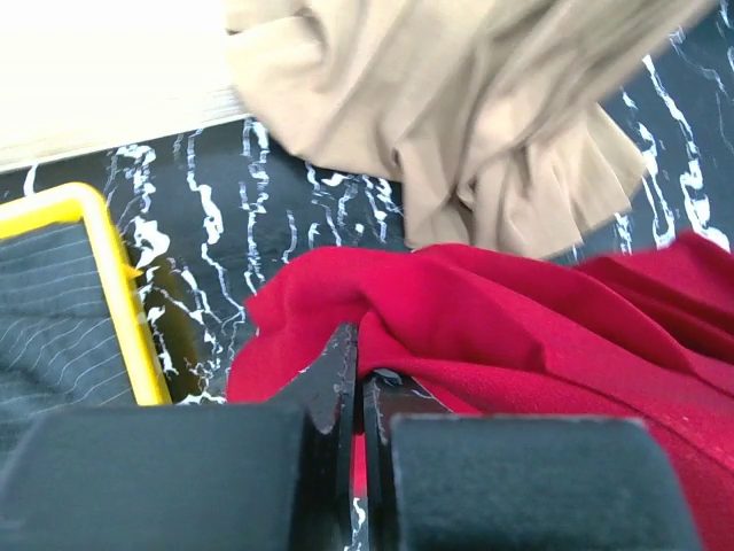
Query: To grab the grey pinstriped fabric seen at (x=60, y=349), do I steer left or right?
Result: left
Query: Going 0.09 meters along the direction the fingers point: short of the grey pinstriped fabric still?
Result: no
